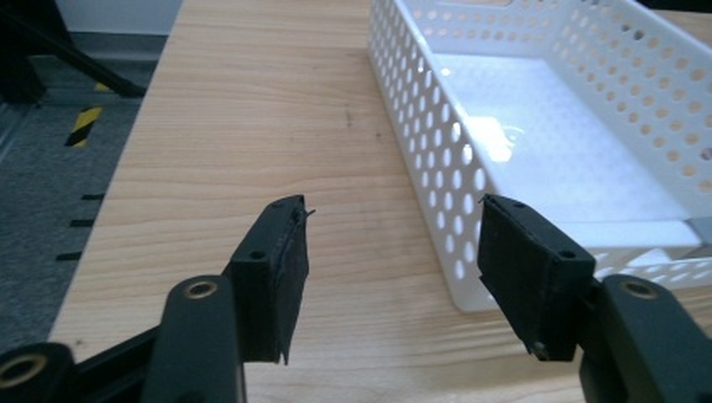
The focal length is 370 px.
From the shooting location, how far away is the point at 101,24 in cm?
119.8

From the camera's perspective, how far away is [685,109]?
248mm

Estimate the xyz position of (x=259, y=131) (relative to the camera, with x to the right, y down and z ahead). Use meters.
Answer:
(-0.068, -0.049, 0.255)

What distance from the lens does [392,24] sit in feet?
0.872

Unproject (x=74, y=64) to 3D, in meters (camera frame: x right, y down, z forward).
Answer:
(-0.814, -0.397, 1.044)

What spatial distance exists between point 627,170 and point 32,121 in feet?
4.686

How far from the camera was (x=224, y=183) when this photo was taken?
221mm

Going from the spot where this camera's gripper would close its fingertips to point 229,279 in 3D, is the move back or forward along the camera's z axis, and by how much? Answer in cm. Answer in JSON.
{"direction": "back", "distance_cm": 4.5}

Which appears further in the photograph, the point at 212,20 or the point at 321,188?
the point at 212,20

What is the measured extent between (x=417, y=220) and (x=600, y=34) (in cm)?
24.9

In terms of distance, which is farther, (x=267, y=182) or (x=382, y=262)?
(x=267, y=182)

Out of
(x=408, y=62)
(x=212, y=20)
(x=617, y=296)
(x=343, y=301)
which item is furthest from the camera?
(x=212, y=20)

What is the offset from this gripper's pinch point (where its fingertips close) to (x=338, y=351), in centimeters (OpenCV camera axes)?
(-1.8, 6.1, 5.2)

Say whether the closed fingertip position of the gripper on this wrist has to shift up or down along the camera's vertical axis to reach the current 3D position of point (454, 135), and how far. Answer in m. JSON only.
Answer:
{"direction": "up", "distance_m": 0.040}

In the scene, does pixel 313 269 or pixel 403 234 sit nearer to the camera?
pixel 313 269

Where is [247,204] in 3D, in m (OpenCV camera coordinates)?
(-0.063, 0.001, 0.213)

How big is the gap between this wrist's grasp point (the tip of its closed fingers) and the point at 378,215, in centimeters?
10.6

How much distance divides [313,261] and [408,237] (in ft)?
0.188

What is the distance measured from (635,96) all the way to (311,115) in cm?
25.2

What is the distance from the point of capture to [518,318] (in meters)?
0.083

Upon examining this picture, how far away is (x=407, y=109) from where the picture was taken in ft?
0.798

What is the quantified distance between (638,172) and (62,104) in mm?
1452

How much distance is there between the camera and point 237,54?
320 mm

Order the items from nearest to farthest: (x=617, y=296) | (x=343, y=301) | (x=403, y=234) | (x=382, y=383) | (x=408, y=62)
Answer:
(x=617, y=296), (x=382, y=383), (x=343, y=301), (x=403, y=234), (x=408, y=62)

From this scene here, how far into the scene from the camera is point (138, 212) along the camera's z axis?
7.98 inches

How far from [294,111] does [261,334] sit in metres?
0.226

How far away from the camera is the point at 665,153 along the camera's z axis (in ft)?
0.854
